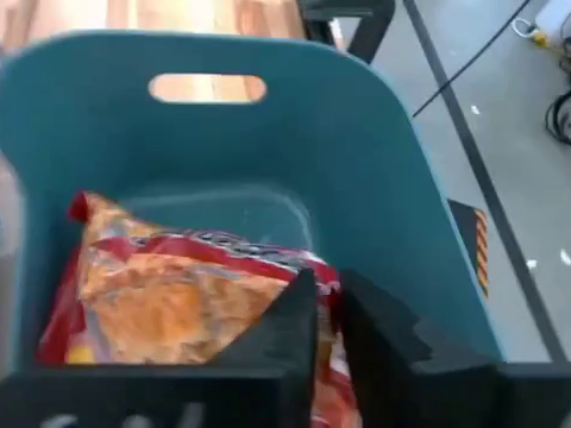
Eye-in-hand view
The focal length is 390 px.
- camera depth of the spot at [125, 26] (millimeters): 335
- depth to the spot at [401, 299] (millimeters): 209
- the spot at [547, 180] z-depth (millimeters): 1450
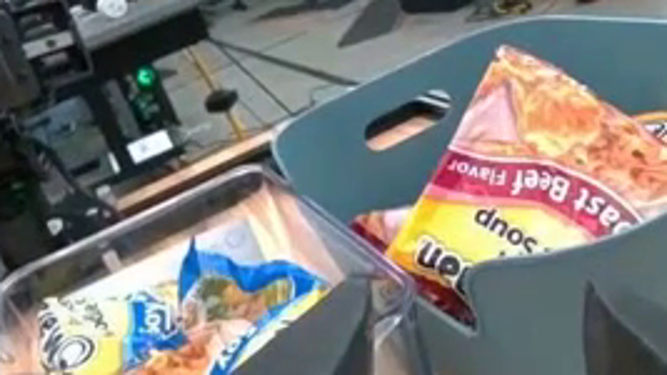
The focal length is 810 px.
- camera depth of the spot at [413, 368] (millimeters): 275
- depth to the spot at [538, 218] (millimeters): 286
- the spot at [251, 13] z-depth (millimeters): 5208
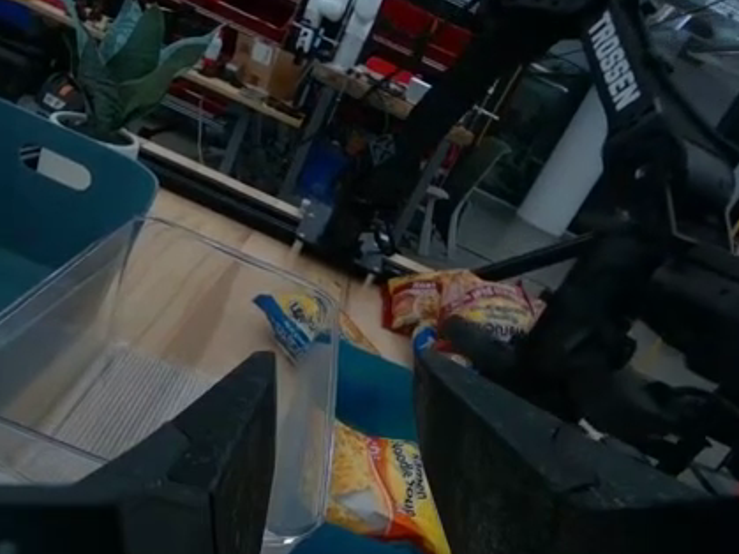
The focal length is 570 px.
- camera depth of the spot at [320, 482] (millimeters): 217
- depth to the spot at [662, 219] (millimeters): 397
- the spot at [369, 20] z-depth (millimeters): 2718
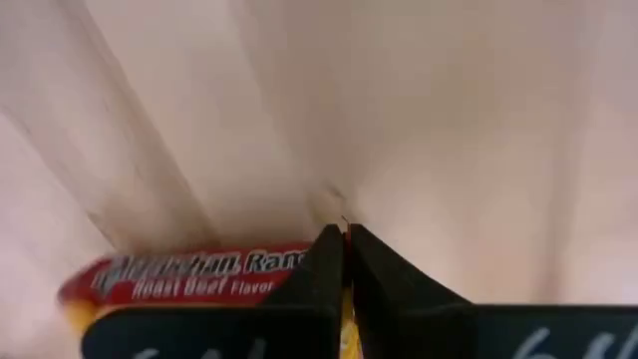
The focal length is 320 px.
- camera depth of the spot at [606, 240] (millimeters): 121
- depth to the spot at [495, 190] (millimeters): 112
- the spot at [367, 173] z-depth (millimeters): 112
